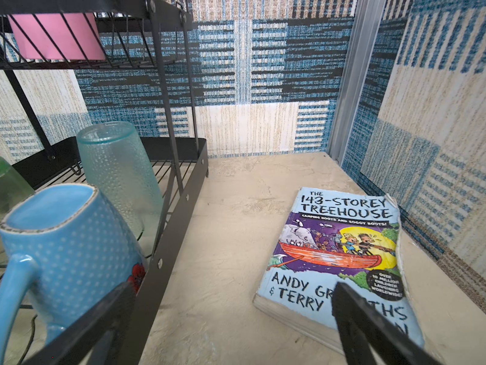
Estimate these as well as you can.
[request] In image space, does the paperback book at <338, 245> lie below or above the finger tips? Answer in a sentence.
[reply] The paperback book at <338, 245> appears above the finger tips in the photo.
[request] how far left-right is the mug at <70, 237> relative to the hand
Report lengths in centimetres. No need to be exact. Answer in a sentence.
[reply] Compared with the fingertips, the mug at <70, 237> sits off to the side by 11 centimetres left.
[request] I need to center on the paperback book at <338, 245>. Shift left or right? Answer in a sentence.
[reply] Aligning the TCP with the paperback book at <338, 245> requires a shift to the right.
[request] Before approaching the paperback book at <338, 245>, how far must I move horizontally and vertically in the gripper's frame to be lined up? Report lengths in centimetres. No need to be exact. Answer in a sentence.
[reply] The alignment correction needed for the paperback book at <338, 245> in the tool frame is 12 centimetres right and 8 centimetres down.
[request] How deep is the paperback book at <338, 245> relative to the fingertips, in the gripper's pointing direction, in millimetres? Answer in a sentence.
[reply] In the gripper's forward direction, the gap from the tips to the paperback book at <338, 245> measures 121 millimetres.
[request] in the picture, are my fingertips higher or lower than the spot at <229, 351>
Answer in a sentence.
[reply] The fingertips are higher in the picture.
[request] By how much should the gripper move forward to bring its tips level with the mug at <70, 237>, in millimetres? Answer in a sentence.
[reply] Measured along the approach axis, the fingertips are short of the mug at <70, 237> by 41 millimetres.
